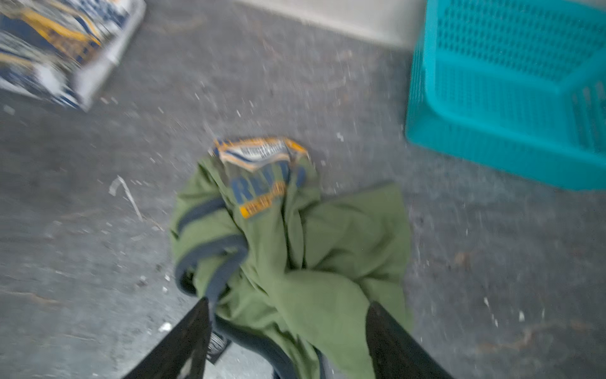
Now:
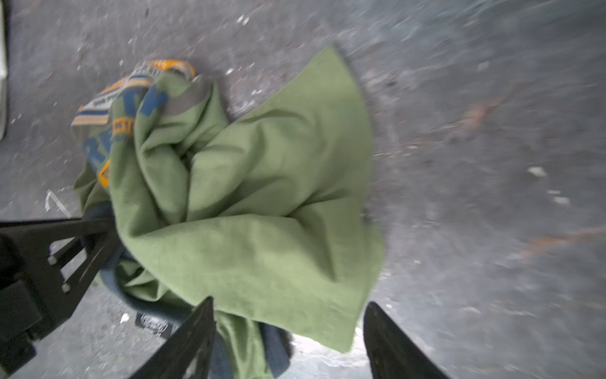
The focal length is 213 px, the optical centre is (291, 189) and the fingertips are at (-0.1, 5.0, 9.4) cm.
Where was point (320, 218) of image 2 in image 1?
[374, 291]
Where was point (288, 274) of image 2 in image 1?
[349, 323]
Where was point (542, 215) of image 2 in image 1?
[487, 328]
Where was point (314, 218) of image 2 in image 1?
[370, 289]
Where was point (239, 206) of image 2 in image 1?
[328, 264]
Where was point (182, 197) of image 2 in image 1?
[302, 249]
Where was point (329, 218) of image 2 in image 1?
[381, 293]
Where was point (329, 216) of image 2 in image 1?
[382, 292]
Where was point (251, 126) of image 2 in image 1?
[347, 213]
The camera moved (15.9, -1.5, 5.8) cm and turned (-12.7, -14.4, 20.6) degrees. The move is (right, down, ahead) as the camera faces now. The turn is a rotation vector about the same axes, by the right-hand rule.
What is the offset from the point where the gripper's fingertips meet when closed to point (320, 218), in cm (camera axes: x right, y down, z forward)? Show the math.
Match in image 1: (374, 291)
Lens distortion: small
With the camera's turn undone = (374, 291) rotated by (12.7, 14.4, -20.6) degrees = (462, 202)
Disparity in x = 462 - 320 = 142 px
Pixels from centre = 462 - 291 = 171 px
Depth = (focal length × move right - pixels from centre × move ahead) / disparity = (213 × 15.9 - 171 × 5.8) / 142 = (3386.7 - 991.8) / 142 = 2394.9 / 142 = 16.9 cm
Right of the camera = (x - centre x) × depth / focal length = (320 - 291) × 16.9 / 213 = 2.3 cm
Down from the camera = (y - centre y) × depth / focal length = (218 - 189) × 16.9 / 213 = 2.3 cm
From the fingertips = (right, down, depth) - fingertips = (2.3, 2.3, 16.9) - (-0.1, 5.0, 9.4) = (2.4, -2.7, 7.5) cm
Between the fingers? no
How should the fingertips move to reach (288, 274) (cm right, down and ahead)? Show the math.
Match in image 1: (349, 323)
Lens distortion: small
With the camera's turn undone = (349, 323) rotated by (12.7, 14.4, -20.6) degrees = (440, 239)
Disparity in x = 440 - 288 = 152 px
Pixels from centre = 440 - 291 = 149 px
Depth = (focal length × move right - pixels from centre × move ahead) / disparity = (213 × 15.9 - 149 × 5.8) / 152 = (3386.7 - 864.2) / 152 = 2522.5 / 152 = 16.6 cm
Right of the camera ≈ -0.2 cm
Down from the camera ≈ 6.2 cm
From the fingertips = (right, down, depth) - fingertips = (-0.2, 6.2, 16.6) - (-0.1, 5.0, 9.4) = (-0.1, 1.2, 7.2) cm
Between the fingers? no
